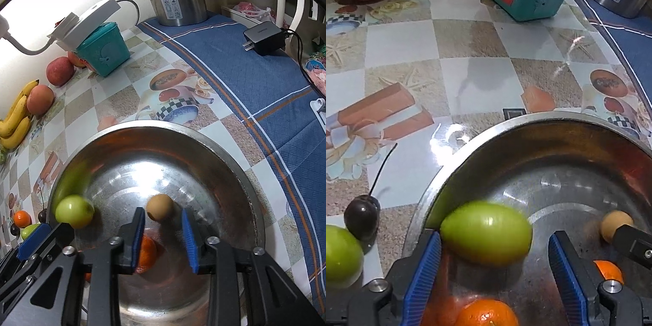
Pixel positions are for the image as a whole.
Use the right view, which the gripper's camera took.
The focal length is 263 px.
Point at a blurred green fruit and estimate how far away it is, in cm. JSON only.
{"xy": [486, 238], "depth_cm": 13.0}
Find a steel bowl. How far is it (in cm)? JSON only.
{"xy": [650, 161], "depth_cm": 19.3}
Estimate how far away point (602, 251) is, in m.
0.18
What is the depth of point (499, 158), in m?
0.17
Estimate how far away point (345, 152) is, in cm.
16.8
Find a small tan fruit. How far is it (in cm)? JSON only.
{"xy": [615, 223], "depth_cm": 17.6}
